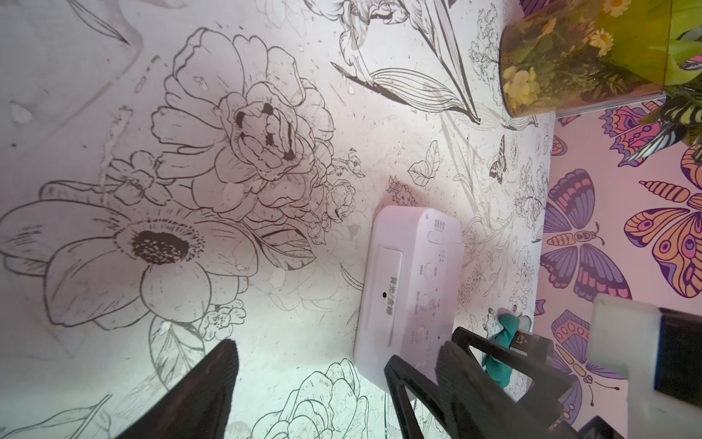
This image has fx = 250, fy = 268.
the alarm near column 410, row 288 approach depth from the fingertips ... 7.3 centimetres
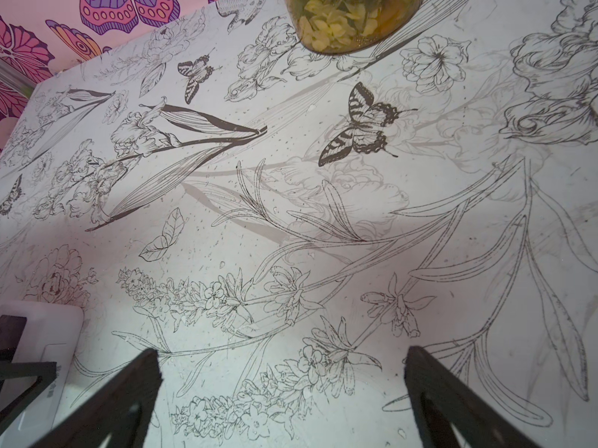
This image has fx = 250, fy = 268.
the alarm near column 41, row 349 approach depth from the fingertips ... 10.0 centimetres
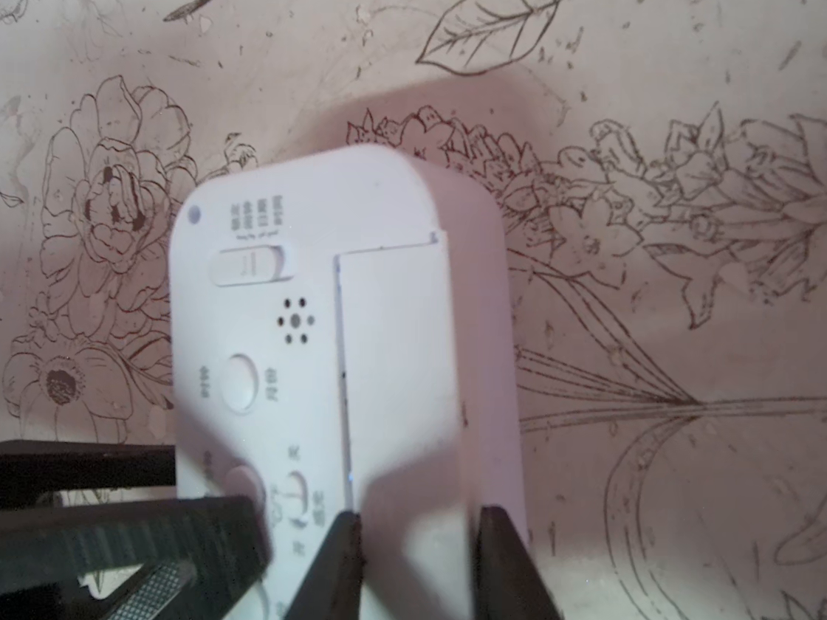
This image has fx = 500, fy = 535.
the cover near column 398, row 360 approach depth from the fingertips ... 1.3 centimetres
